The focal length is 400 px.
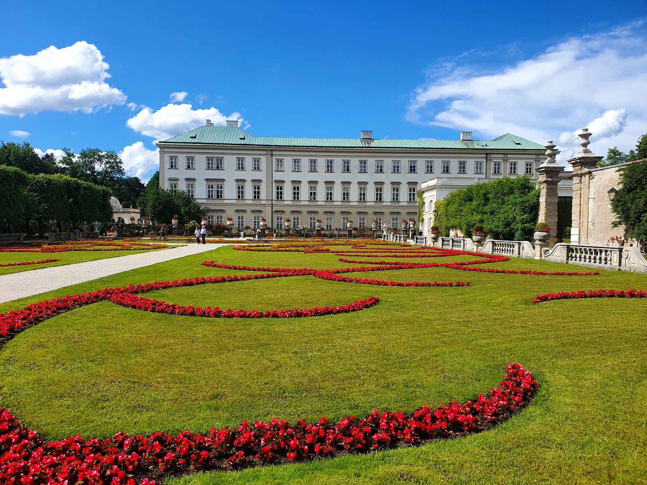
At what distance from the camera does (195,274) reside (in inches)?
448

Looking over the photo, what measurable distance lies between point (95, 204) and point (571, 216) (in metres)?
42.4

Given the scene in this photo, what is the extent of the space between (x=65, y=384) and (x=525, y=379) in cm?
430

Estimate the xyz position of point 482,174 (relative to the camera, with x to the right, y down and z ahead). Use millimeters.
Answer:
(21121, -8990, 53406)

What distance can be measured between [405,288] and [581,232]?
540 inches

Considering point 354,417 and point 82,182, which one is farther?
point 82,182

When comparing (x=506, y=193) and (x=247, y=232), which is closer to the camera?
(x=506, y=193)

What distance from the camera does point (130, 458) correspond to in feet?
8.51

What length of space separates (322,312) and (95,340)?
3228 millimetres

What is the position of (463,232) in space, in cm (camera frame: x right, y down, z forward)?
(1032, -73, 2972)

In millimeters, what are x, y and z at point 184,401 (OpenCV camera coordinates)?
(-1200, 1371, 3475)

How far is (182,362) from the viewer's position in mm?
4340

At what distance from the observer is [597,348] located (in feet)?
15.6

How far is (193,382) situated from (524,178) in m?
23.4

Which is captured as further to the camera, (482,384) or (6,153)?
(6,153)

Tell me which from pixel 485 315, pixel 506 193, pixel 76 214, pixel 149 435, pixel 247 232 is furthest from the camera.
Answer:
pixel 247 232

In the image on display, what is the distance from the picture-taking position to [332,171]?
54.3m

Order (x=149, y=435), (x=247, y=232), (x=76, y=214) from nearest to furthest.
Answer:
1. (x=149, y=435)
2. (x=76, y=214)
3. (x=247, y=232)

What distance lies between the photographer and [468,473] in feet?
8.46

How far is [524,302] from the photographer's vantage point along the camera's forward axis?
743 cm

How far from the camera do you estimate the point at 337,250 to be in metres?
22.5

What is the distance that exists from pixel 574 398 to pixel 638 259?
11.3 metres

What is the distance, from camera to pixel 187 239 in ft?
119
